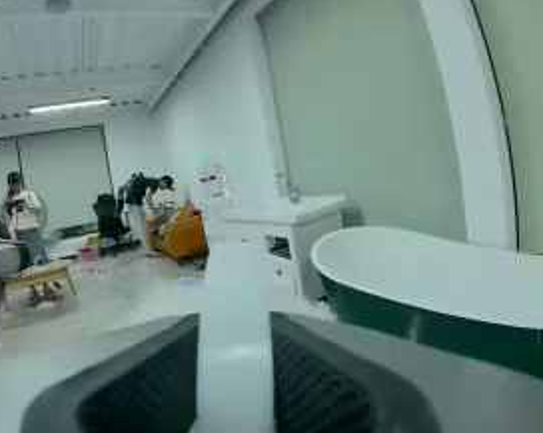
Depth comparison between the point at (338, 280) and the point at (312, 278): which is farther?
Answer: point at (312, 278)
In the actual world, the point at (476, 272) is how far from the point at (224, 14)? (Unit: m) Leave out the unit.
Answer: 3.08
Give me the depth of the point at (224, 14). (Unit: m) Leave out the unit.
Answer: 2.65
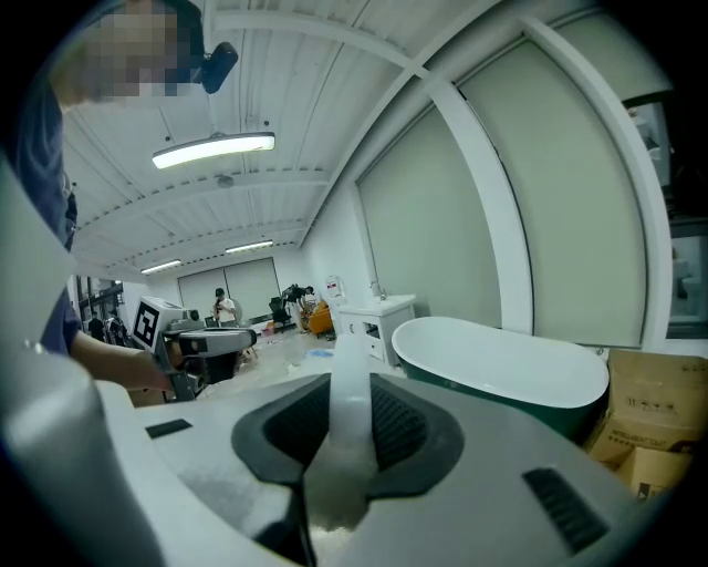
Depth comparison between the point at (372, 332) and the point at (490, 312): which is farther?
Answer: point at (372, 332)
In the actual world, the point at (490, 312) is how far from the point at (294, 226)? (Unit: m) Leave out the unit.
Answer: 4.17
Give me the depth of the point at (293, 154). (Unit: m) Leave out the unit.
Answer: 1.75
